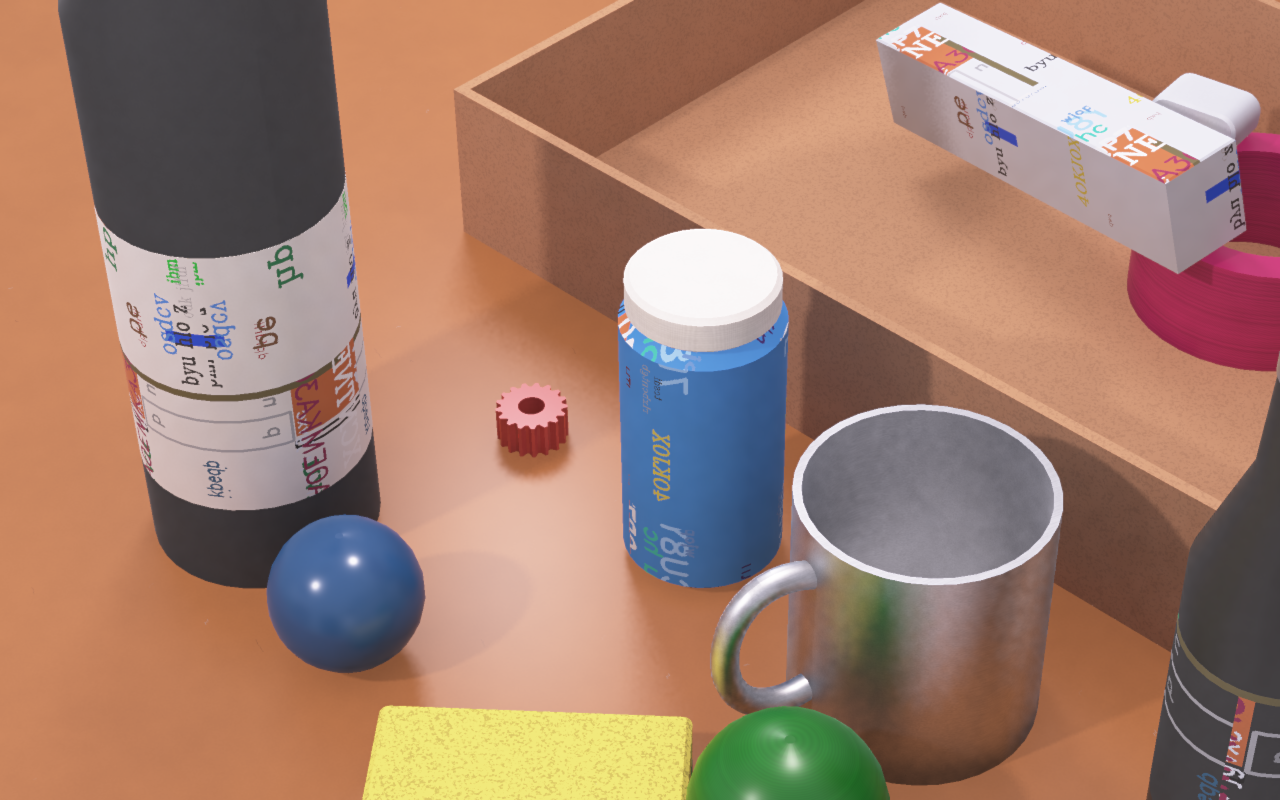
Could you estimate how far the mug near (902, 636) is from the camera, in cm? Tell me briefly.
82.5 centimetres, roughly.
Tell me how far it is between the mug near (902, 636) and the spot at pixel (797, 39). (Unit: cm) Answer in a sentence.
They're about 48.5 centimetres apart.
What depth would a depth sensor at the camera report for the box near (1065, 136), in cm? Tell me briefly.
Estimated at 101.9 centimetres.
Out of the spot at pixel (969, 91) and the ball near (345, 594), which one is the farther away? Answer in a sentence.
The more distant is the spot at pixel (969, 91).
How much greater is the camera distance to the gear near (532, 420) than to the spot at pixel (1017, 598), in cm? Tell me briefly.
Just about 17.5 centimetres.
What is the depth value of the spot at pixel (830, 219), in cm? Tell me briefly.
Depth: 112.1 centimetres.
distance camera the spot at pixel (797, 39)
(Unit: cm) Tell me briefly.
About 123.7 centimetres.
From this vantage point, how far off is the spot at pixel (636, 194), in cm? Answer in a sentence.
That's 101.7 centimetres.
